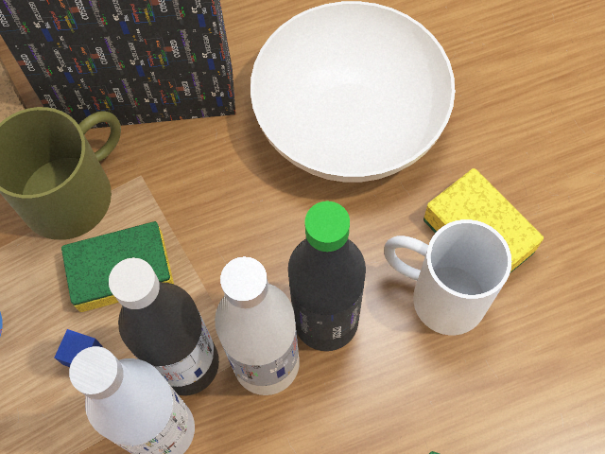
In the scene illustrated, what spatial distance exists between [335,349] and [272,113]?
24.2cm

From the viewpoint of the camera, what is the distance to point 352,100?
33.36 inches

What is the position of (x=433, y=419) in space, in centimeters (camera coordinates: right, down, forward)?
(11.5, 16.9, 72.6)

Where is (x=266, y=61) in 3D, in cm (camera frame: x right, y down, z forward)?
(-3.6, -16.3, 81.5)

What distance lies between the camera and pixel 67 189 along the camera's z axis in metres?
0.722

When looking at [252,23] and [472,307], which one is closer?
[472,307]

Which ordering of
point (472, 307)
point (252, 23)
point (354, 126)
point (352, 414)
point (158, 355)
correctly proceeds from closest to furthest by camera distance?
point (158, 355) < point (472, 307) < point (352, 414) < point (354, 126) < point (252, 23)

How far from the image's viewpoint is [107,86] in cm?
77.9

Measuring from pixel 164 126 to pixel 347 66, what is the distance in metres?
0.198

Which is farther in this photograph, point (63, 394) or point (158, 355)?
point (63, 394)

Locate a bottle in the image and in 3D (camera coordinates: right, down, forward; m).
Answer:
(326, 279), at (0.018, 0.038, 0.600)

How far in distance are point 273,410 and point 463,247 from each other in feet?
0.725

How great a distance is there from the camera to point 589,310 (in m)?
0.760

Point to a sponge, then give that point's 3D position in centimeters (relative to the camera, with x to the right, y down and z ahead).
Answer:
(102, 256), at (-18.4, 2.7, 76.0)

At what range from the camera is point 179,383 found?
691 millimetres

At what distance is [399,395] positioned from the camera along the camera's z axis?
0.735 metres

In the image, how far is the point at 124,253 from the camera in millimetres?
761

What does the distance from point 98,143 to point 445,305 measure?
1.281 ft

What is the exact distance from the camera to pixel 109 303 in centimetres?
76.6
